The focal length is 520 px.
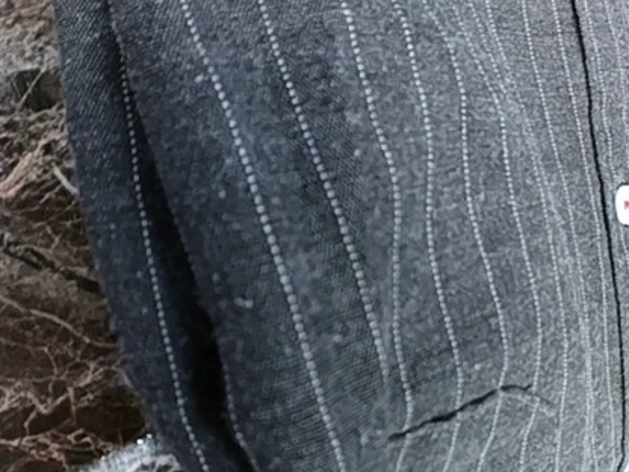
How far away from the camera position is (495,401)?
124mm

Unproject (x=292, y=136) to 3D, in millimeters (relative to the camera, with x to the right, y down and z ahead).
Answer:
(-4, -17, 89)

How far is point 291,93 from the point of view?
0.292 ft

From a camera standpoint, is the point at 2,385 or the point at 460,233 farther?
the point at 460,233

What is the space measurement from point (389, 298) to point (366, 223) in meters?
0.017

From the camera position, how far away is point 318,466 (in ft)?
0.276

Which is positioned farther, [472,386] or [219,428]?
[472,386]

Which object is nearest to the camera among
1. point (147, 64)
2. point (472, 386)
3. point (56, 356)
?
point (147, 64)

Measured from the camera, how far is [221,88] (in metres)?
0.082

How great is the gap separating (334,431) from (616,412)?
5.62 inches

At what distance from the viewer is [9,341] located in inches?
3.62

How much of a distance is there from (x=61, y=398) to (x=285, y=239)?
6.1 centimetres

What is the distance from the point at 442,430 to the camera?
0.116 meters

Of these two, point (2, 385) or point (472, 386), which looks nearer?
point (2, 385)

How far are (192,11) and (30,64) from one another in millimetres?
36

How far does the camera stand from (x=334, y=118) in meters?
0.094

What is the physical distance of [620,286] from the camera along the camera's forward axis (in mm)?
160

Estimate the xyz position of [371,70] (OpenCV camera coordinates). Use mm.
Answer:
(11, -33, 99)

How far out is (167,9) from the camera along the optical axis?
0.077 meters

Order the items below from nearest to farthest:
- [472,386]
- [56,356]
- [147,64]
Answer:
1. [147,64]
2. [56,356]
3. [472,386]

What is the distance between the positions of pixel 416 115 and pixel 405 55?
13 millimetres

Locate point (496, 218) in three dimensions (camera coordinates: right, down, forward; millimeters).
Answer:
(45, -5, 122)

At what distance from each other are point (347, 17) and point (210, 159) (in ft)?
0.133
